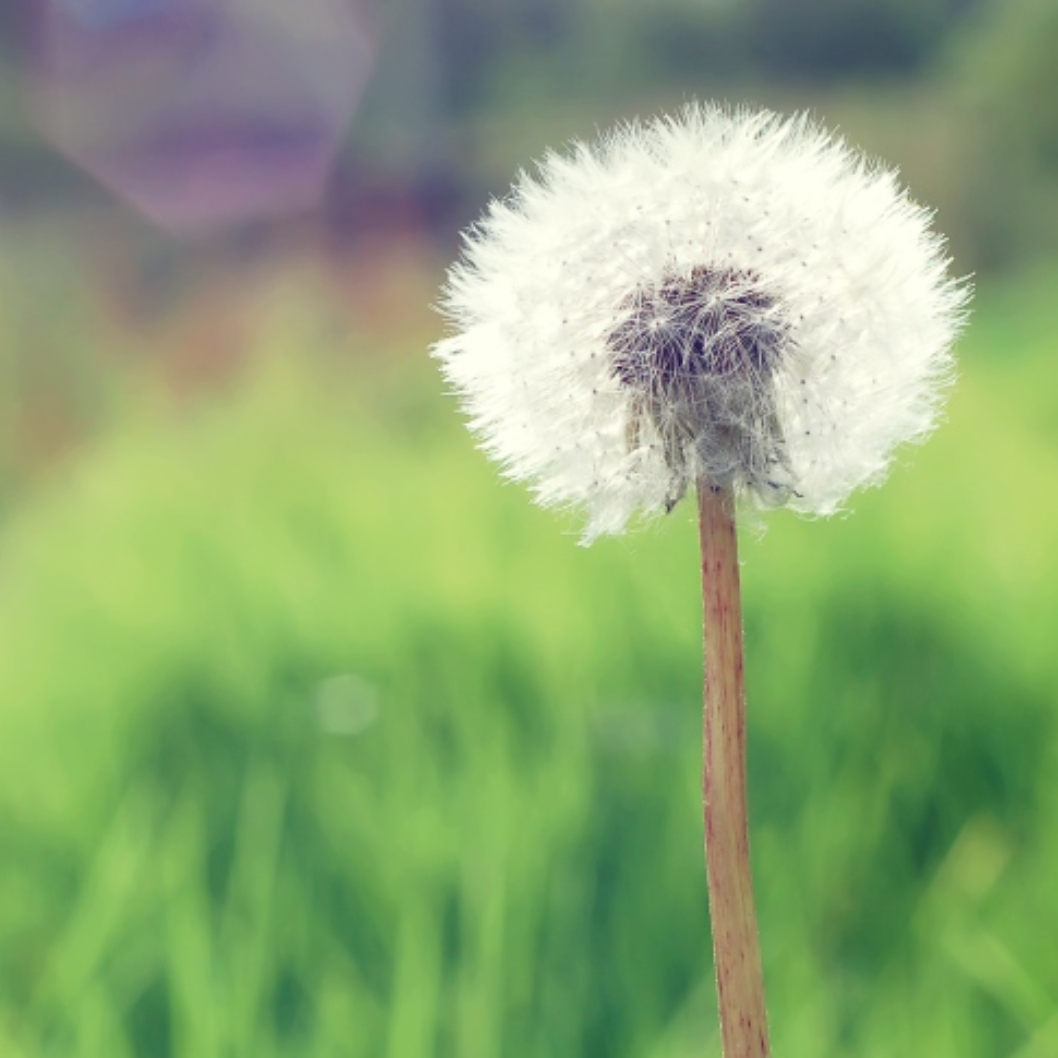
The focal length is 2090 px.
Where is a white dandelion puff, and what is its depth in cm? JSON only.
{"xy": [701, 319], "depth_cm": 17.3}
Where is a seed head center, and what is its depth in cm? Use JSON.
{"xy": [707, 376], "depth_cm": 17.0}
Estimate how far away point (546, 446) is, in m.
0.179
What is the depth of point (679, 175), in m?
0.179
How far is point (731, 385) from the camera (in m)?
0.171
